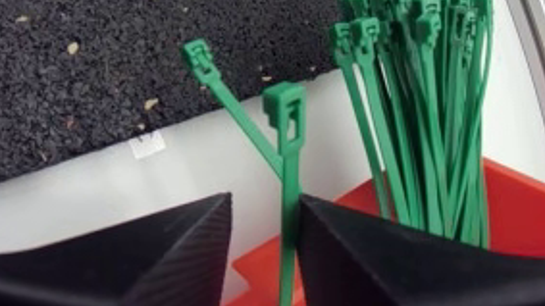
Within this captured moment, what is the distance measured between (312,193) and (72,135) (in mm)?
119

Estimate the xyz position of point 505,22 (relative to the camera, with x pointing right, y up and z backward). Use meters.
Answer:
(0.235, 0.124, -0.381)

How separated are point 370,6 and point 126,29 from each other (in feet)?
0.32

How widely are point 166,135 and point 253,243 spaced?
6.4 centimetres

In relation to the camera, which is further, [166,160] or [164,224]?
[166,160]

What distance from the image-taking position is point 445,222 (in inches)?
6.28

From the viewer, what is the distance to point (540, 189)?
0.535 feet

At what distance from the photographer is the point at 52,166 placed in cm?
15.2

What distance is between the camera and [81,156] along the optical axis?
161mm

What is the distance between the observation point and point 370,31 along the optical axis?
5.09 inches

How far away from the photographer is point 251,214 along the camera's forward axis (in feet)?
0.66

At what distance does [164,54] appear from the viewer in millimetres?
174

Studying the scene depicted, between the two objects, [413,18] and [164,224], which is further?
[413,18]

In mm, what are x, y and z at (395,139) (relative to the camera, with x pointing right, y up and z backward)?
(43, 4, -149)

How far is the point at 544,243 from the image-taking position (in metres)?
0.17

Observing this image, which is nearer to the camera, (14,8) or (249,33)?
(14,8)

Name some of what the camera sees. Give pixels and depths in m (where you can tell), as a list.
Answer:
- single green cable tie [285, 179]
- small white label [145, 145]: 0.177 m

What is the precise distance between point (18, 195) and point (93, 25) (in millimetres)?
72
